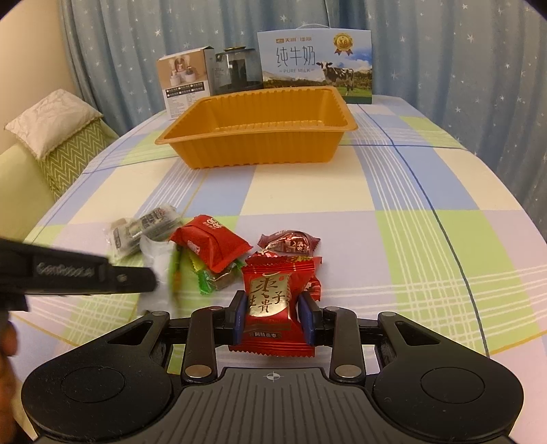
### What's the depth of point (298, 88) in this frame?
Roughly 0.427 metres from the viewpoint.

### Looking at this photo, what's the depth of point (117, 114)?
Close to 1.179 metres.

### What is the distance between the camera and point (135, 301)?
Somewhere near 0.205 metres.

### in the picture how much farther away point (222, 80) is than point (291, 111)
Close to 0.098 metres.

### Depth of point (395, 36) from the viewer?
That's 0.541 metres.

